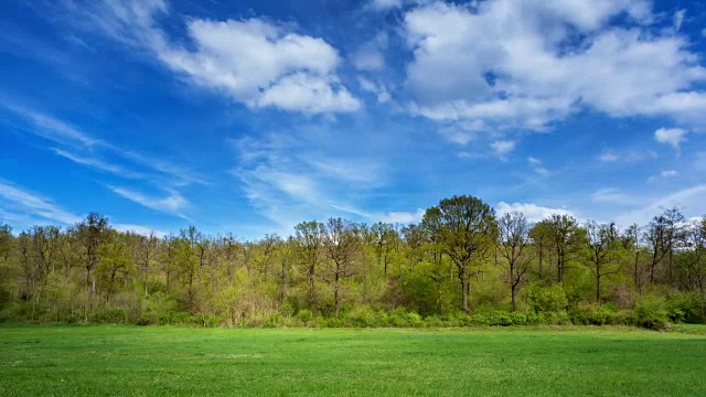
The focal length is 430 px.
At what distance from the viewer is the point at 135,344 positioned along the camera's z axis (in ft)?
128

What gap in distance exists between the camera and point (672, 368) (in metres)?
23.4

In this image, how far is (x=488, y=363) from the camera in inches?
1031

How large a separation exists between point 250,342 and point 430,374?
81.6 feet

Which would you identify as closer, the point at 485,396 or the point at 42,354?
the point at 485,396

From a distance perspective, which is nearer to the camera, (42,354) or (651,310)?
(42,354)

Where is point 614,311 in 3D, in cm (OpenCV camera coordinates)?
(3968, 1713, 6550)

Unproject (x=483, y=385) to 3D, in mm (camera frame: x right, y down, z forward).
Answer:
(5668, 8107, 18750)

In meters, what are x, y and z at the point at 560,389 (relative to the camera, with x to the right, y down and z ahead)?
(8.54, 7.86, 17.77)

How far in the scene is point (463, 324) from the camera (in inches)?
2559

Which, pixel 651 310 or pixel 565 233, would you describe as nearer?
pixel 651 310

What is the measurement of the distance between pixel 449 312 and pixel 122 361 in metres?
53.9

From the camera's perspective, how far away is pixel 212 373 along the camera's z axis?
71.6 ft

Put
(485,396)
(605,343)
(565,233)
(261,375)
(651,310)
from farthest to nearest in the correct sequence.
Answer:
(565,233) > (651,310) > (605,343) > (261,375) > (485,396)

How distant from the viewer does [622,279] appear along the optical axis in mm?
73562

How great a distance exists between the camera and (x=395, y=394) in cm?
1670

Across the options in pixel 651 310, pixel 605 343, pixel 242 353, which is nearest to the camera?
pixel 242 353

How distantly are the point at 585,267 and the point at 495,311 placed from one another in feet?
74.5

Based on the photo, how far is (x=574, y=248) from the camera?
247 ft

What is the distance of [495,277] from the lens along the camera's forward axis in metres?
75.8

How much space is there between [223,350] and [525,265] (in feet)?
184

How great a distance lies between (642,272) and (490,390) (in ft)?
249

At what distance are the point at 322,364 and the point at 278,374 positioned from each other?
4.79 metres
